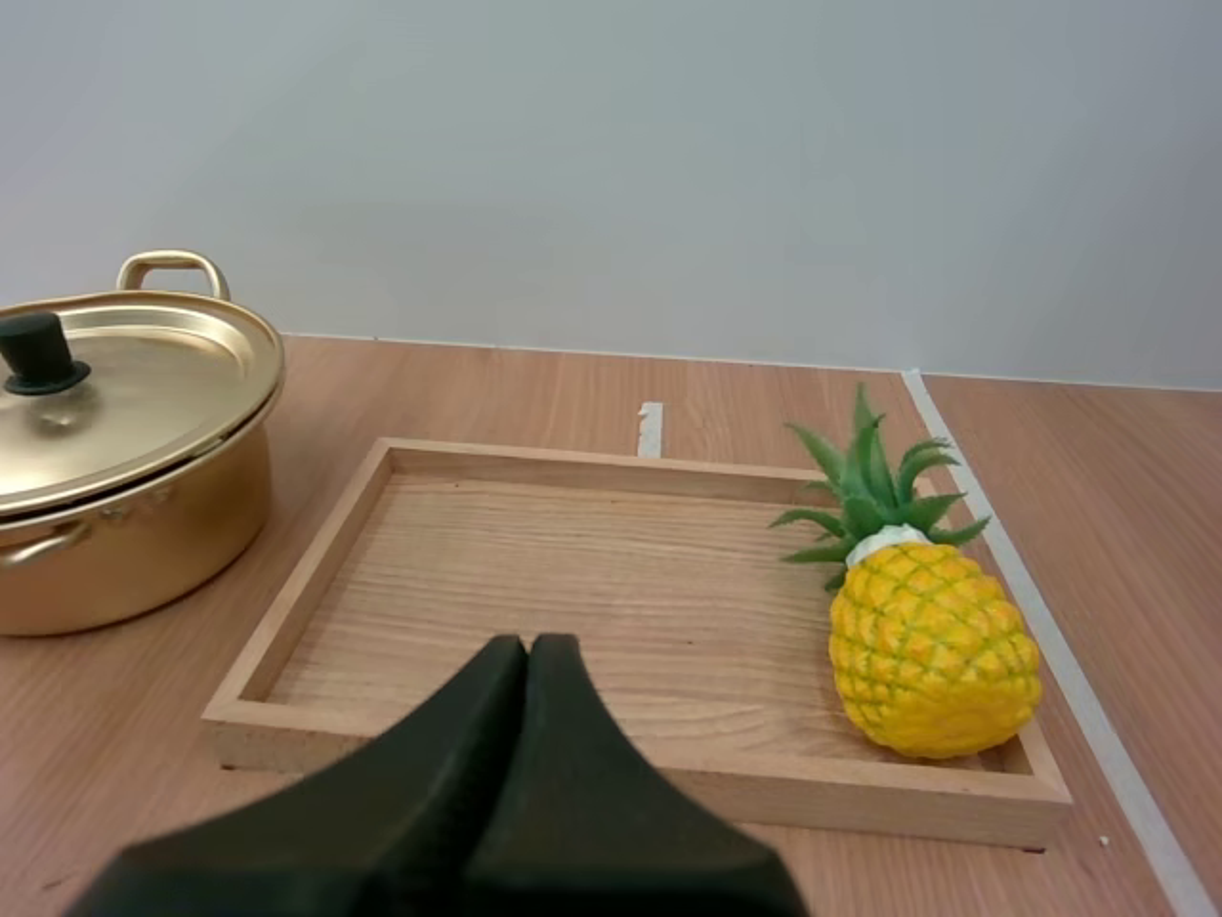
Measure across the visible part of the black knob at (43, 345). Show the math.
True span ~ 3.2 cm
Opposite edges: (39, 311), (50, 395)
Span in pixels = sqrt((50 - 39)**2 + (395 - 311)**2) = 85 px
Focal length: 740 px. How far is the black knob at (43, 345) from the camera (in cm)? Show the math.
Depth = focal length * true span / span in pixels = 740 * 3.2 / 85 = 27.9 cm
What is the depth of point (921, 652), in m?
0.210
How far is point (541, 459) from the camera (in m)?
0.346
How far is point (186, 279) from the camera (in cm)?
47.7
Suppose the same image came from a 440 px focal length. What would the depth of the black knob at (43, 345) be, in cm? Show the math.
Depth = focal length * true span / span in pixels = 440 * 3.2 / 85 = 16.6 cm
